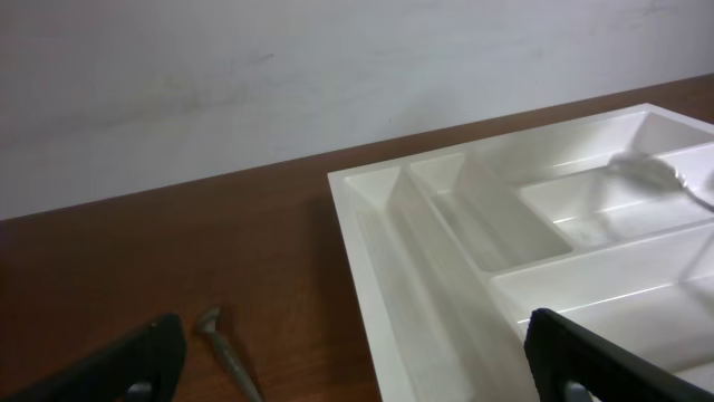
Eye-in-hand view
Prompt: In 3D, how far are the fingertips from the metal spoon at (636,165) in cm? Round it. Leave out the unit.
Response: 40

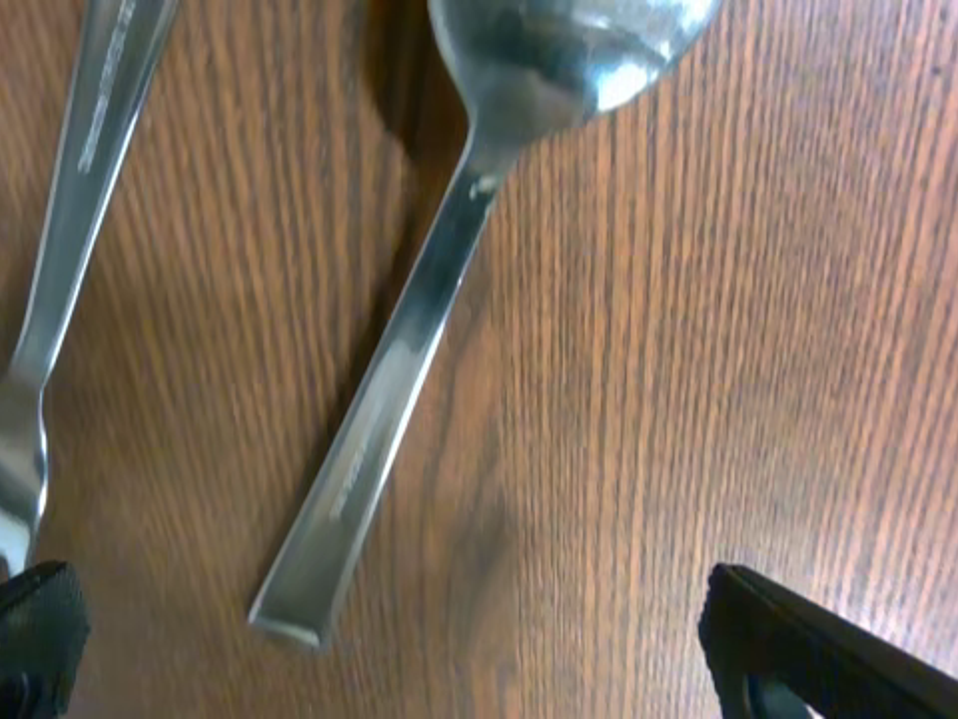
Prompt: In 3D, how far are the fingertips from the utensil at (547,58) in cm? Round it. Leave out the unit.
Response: 8

